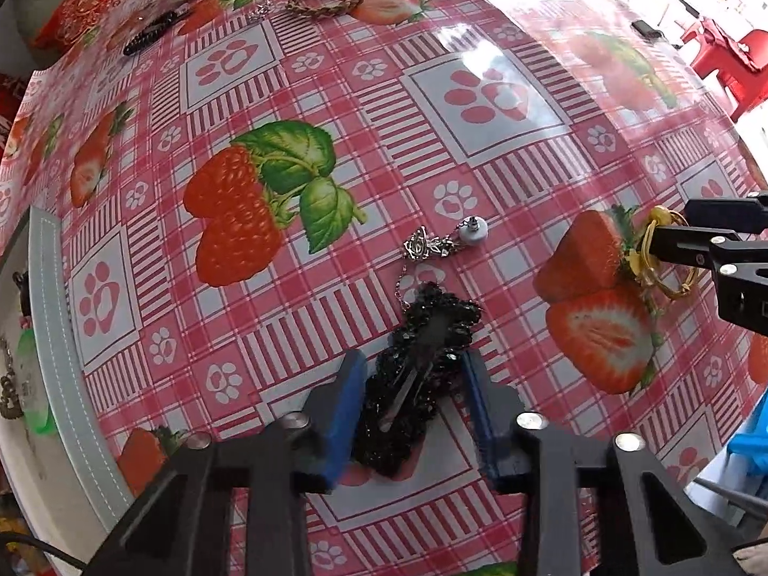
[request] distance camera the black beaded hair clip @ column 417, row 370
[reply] about 12.0cm
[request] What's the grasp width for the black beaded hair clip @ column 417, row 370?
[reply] about 2.8cm
